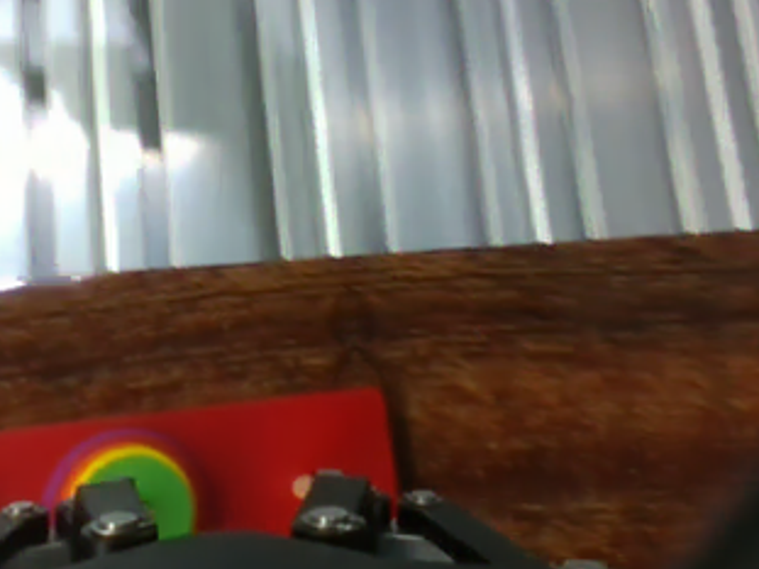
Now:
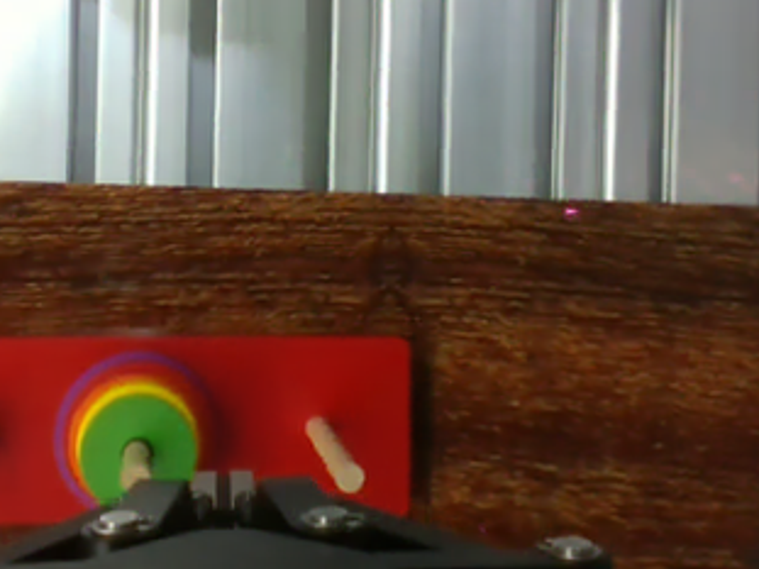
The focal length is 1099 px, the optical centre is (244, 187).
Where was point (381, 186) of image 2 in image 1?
[332, 252]
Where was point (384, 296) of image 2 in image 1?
[350, 354]
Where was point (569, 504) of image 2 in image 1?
[559, 540]
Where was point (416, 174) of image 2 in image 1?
[362, 238]
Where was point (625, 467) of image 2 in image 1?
[606, 497]
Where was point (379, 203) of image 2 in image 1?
[334, 266]
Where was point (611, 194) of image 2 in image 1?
[543, 238]
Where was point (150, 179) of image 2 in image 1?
[111, 267]
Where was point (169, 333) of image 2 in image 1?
[146, 412]
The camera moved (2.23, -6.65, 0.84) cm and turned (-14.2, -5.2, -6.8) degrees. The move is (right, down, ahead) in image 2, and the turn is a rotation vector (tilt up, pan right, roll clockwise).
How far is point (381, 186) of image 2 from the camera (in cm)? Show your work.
Match in image 1: (332, 252)
Lens distortion: small
Corrected for the turn = (332, 252) rotated by (14.2, 5.2, 6.8) degrees = (444, -7)
Shift in y = -7 - 186 = -193 px
Pixels from centre = -7 - 187 = -194 px
Depth = (focal length · move down - pixels from centre · move ahead) / shift = (1099 · (-6.65) - (-194) · 0.84) / (-193) = (-7308.35 - (-162.96)) / (-193) = -7145.39 / (-193) = 37.0 cm
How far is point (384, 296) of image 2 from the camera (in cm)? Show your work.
Match in image 1: (350, 354)
Lens distortion: small
Corrected for the turn = (350, 354) rotated by (14.2, 5.2, 6.8) degrees = (446, 98)
Shift in y = 98 - 296 = -198 px
Pixels from centre = 98 - 187 = -89 px
Depth = (focal length · move down - pixels from centre · move ahead) / shift = (1099 · (-6.65) - (-89) · 0.84) / (-198) = (-7308.35 - (-74.76)) / (-198) = -7233.59 / (-198) = 36.5 cm
